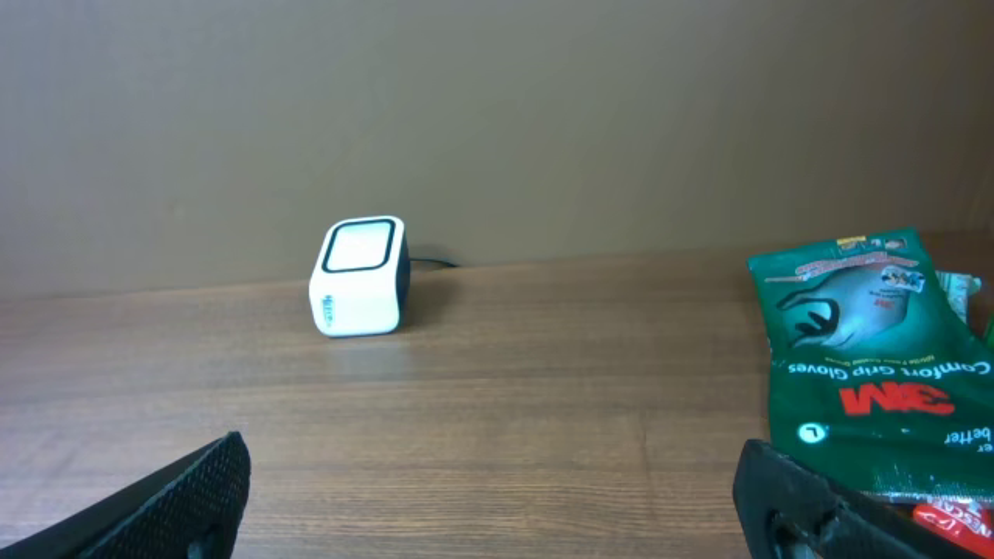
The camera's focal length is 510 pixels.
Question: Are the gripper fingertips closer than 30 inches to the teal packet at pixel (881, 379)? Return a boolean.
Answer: true

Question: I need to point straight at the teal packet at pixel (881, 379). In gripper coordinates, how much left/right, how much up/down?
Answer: 10.5 inches to the right, 5.3 inches down

